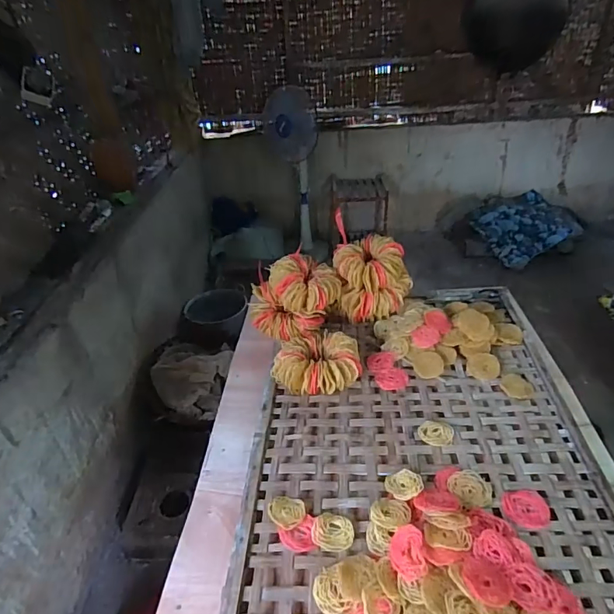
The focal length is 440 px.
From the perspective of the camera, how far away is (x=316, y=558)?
681 millimetres

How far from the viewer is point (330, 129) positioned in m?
2.464

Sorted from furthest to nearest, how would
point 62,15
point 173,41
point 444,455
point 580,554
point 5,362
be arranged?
1. point 173,41
2. point 62,15
3. point 5,362
4. point 444,455
5. point 580,554

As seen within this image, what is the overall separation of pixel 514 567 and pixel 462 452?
0.215 m

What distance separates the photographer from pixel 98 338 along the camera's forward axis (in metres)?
1.396

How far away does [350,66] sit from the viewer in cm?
235.6

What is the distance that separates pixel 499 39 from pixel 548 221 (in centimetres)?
101.3

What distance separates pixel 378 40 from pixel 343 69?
0.716ft

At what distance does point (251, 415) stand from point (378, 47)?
2164 mm

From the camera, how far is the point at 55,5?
1.262 meters

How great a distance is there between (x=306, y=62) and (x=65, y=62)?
4.419 feet

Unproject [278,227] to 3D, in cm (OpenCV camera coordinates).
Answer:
(-17.6, -49.5, 274.6)

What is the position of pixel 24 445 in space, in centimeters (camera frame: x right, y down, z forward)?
(-66.9, 32.8, 104.5)

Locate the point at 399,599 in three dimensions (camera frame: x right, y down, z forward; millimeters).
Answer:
(128, 406, 613)

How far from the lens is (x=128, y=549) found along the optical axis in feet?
4.218

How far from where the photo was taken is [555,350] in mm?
1976

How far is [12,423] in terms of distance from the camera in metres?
1.011

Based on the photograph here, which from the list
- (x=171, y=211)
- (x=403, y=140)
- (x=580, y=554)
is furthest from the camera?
(x=403, y=140)

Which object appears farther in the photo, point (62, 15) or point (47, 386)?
point (62, 15)

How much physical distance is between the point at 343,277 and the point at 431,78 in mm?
1909

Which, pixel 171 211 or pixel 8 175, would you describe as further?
pixel 171 211

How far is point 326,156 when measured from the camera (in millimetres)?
2527

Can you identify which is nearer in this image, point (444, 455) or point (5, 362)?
point (444, 455)
